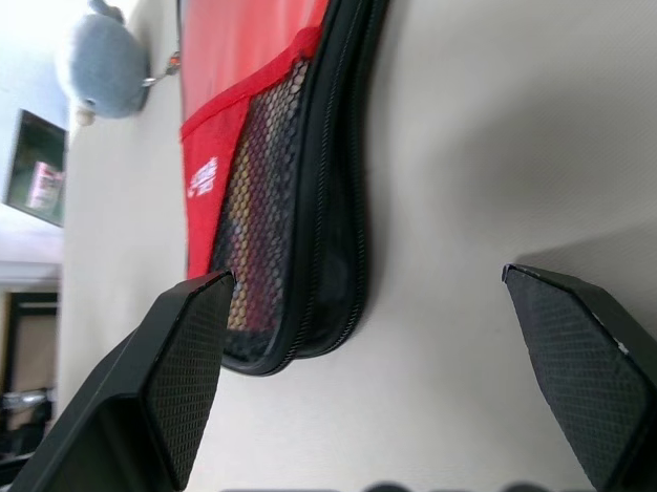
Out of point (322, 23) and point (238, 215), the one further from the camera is point (238, 215).
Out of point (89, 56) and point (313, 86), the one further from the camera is point (89, 56).
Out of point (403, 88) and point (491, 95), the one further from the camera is point (403, 88).
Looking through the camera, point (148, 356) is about 6.4 centimetres away.
